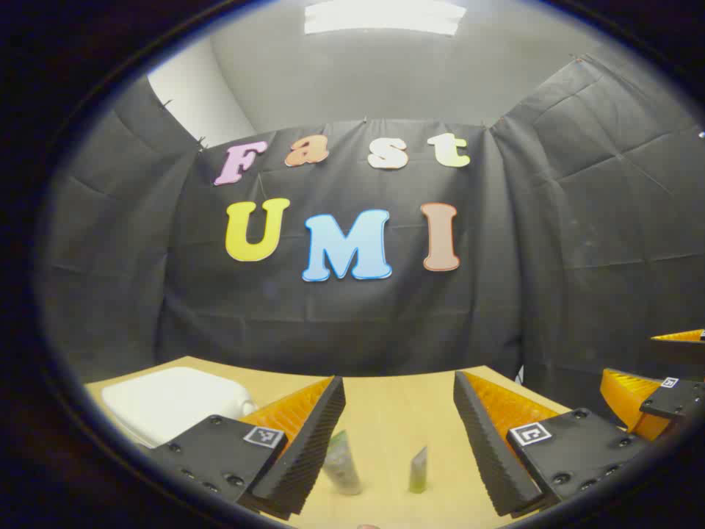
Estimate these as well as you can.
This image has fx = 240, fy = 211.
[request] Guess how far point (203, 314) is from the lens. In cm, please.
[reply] 107.1 centimetres
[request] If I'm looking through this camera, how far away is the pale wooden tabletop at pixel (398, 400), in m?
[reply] 0.512 metres
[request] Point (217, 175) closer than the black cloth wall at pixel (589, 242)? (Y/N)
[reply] N
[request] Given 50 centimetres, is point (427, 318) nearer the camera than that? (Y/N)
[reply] N
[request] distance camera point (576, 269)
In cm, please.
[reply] 57.6 centimetres
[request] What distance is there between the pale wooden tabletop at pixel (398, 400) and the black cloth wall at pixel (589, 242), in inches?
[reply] 36.9 inches
